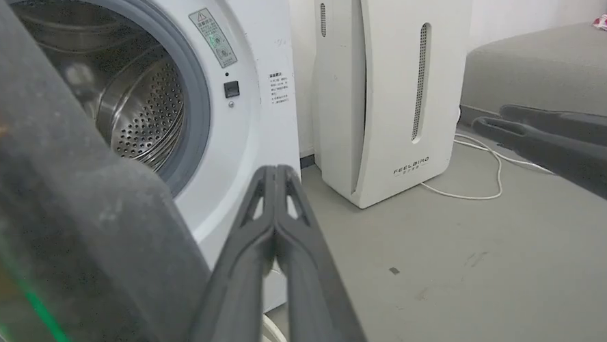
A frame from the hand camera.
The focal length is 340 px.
The actual distance between the spot at pixel (x=472, y=94) and the spot at pixel (x=495, y=191) is close to 452 mm.
In this photo, of the spot at pixel (x=390, y=187) and the spot at pixel (x=191, y=143), the one closer to the camera is the spot at pixel (x=191, y=143).
From the viewpoint of this photo, the spot at pixel (x=495, y=191) is 1041 mm away.
The depth of the spot at pixel (x=361, y=37) is 790 mm.
Between the spot at pixel (x=542, y=175) and the spot at pixel (x=472, y=94), the object deeper in the scene is the spot at pixel (x=472, y=94).
